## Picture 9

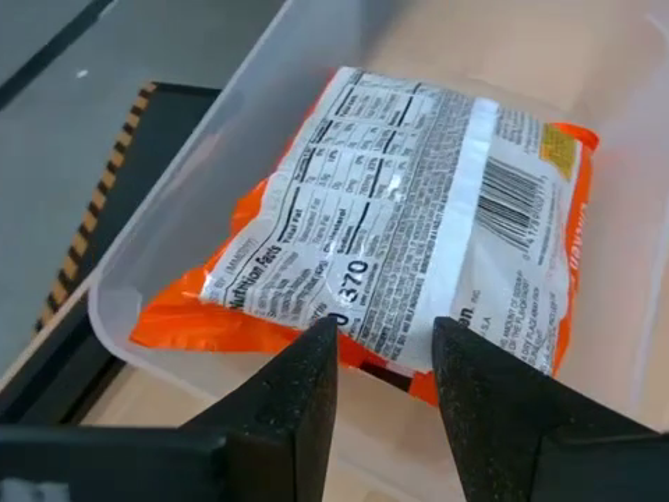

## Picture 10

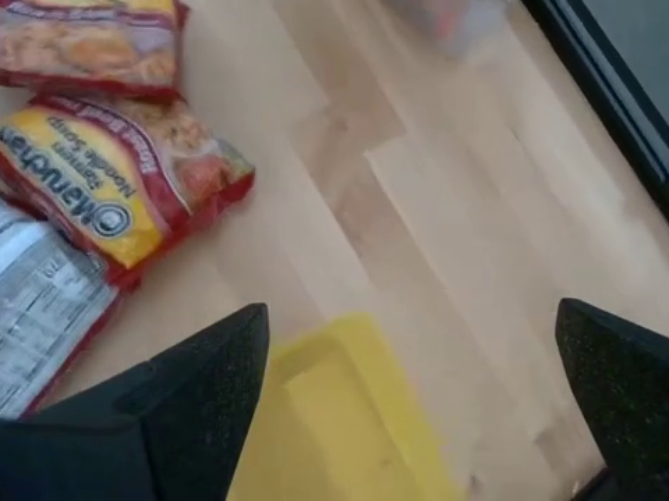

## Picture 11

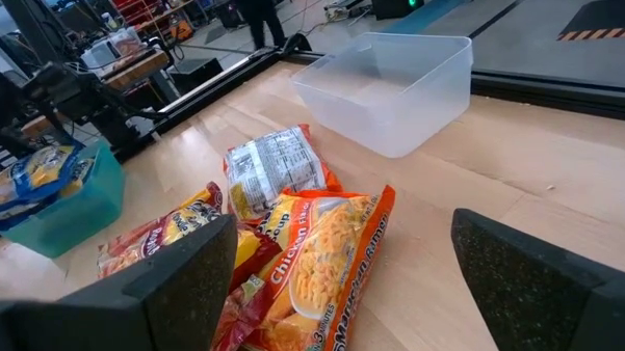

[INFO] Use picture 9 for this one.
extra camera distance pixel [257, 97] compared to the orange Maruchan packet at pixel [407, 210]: 2.9 cm
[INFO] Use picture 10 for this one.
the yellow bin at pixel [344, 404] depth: 31.5 cm
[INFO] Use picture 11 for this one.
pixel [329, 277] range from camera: 20.8 cm
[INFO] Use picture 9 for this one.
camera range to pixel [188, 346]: 12.3 cm
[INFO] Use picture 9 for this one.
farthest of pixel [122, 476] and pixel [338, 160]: pixel [338, 160]
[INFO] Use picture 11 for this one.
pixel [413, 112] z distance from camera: 30.7 cm
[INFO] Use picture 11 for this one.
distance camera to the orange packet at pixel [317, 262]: 21.6 cm
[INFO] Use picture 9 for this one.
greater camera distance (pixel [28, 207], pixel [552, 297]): pixel [28, 207]
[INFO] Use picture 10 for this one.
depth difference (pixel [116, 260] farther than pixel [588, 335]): 18.5 cm
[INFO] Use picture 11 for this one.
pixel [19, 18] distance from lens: 54.3 cm
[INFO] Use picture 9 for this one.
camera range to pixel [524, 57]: 21.0 cm
